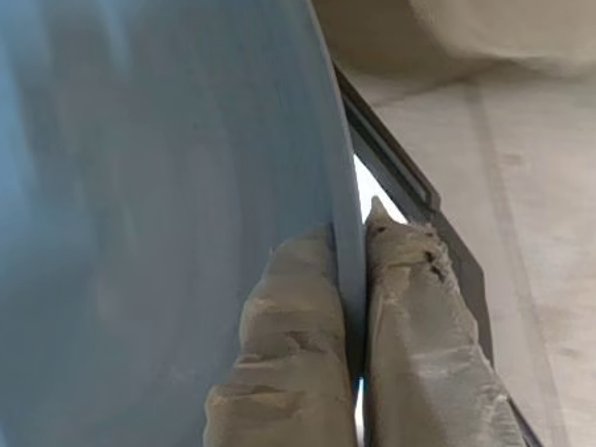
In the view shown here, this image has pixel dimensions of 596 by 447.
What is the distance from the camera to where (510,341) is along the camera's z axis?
64.8cm

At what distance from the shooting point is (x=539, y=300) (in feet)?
2.097

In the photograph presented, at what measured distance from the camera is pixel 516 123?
2.098ft

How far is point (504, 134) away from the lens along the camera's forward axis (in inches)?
25.30

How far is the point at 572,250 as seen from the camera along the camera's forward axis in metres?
0.631

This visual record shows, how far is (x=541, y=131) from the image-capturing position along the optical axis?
63.4 centimetres
